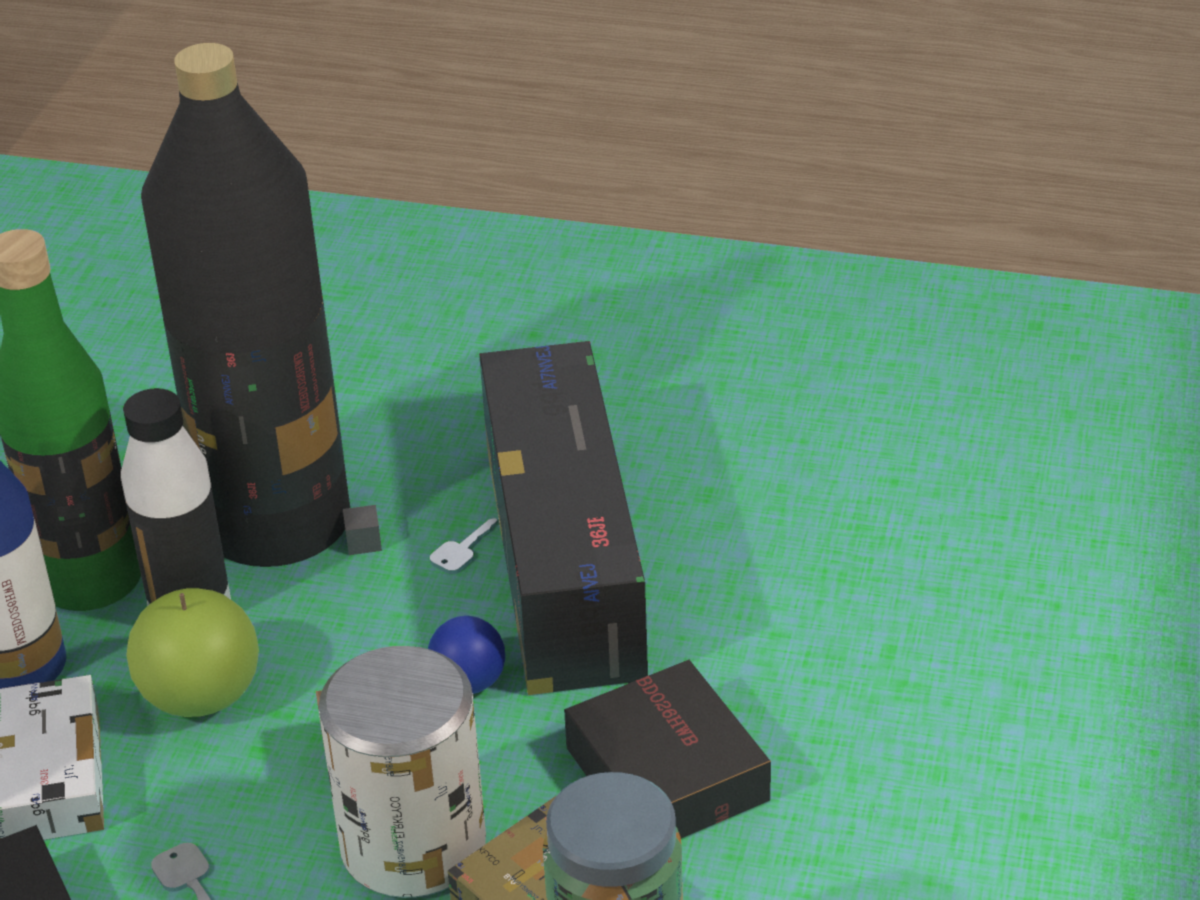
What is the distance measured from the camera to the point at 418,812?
3.899ft

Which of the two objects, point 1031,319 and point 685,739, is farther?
point 1031,319

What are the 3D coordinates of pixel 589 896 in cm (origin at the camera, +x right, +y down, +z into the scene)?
(-0.5, 19.2, 106.4)

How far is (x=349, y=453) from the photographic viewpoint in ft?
4.927

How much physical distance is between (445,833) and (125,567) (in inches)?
11.81

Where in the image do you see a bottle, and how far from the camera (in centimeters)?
(169, 500), 132.2 centimeters

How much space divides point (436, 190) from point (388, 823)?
176.0cm

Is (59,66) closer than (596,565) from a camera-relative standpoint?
No

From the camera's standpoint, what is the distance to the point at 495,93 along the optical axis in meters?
3.044

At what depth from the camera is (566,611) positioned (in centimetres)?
130.2

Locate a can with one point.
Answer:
(403, 768)

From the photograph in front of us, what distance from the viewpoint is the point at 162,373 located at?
1570mm

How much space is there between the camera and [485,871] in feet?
3.963

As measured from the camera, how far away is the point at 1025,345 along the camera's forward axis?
1561mm

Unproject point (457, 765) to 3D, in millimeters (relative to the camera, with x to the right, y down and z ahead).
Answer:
(-68, 151, 1187)

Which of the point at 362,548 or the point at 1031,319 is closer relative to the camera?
the point at 362,548

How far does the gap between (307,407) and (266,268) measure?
10.1cm

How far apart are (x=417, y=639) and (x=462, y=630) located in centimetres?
6.4

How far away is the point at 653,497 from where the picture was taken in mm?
1460
